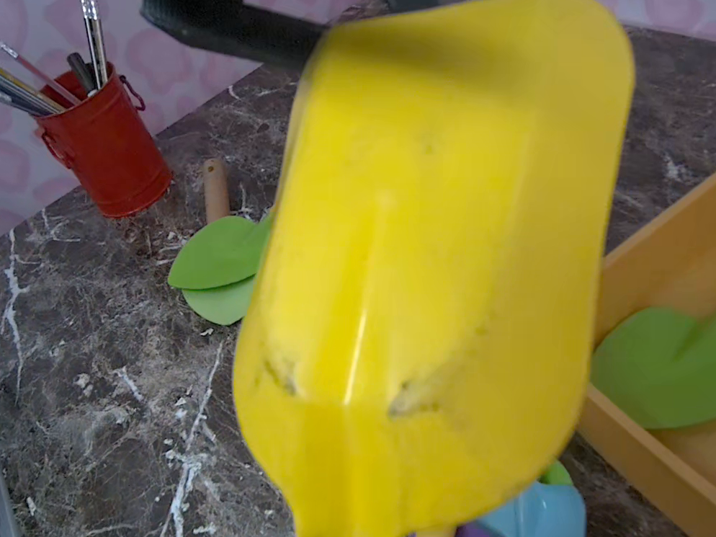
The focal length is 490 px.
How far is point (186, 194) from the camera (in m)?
0.530
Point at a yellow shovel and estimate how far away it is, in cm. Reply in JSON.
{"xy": [416, 343], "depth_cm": 7.4}
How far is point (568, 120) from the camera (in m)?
0.082
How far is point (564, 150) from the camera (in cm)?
8.1
